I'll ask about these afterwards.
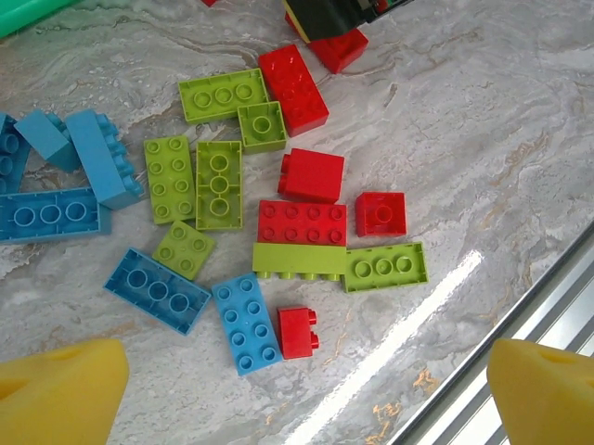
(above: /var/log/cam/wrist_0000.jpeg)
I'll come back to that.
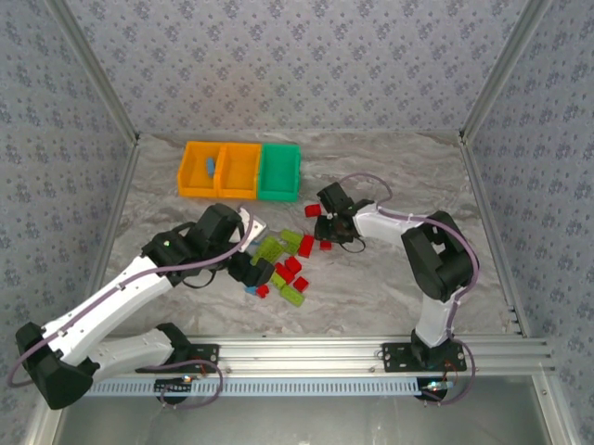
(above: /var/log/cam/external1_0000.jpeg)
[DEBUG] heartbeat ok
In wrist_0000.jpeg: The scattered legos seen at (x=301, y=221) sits 0.263 metres from the camera.
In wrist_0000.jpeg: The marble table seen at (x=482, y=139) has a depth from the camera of 0.311 metres.
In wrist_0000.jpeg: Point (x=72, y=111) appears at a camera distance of 0.273 metres.
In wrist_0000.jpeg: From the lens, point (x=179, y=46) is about 0.291 metres away.
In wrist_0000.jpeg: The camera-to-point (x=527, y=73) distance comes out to 0.326 metres.
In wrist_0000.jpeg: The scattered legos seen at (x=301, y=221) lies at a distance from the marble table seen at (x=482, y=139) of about 0.178 metres.
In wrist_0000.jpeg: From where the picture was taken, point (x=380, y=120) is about 0.302 metres away.
